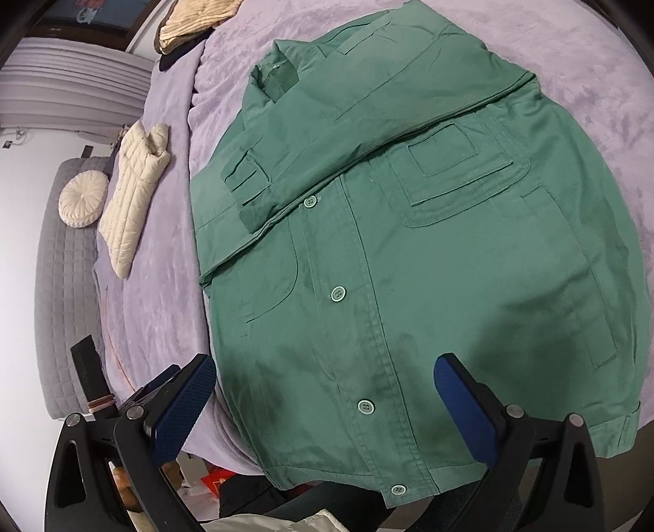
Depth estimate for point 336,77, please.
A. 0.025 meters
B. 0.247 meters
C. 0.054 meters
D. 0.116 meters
B
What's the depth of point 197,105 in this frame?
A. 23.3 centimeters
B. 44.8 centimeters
B
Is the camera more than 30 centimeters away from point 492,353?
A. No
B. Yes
A
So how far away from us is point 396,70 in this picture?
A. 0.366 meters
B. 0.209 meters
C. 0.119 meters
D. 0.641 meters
B
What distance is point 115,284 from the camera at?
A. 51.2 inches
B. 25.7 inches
B
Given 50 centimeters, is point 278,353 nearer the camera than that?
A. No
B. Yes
B
